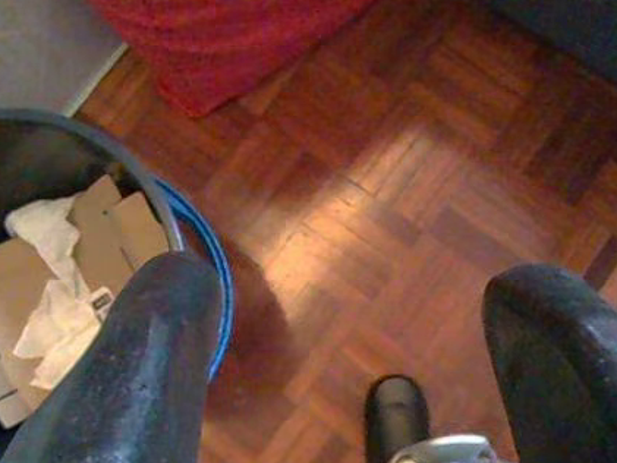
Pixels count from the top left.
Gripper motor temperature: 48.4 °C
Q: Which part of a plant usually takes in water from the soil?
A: The roots
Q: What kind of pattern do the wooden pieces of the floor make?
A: A parquet pattern of small blocks
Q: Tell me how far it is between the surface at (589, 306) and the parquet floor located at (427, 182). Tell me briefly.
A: 24.8 inches or so.
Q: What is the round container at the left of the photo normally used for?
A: It is normally used for holding rubbish until it is thrown out.
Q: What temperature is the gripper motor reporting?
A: 48.4 °C
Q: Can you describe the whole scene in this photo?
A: The camera looks down at a shiny reddish-brown wooden floor, with dark gripper fingers reaching in from the bottom. On the left is a round bin holding pieces of cardboard and crumpled white paper. Red fabric hangs down at the top, and a patch of light shines on the floor.
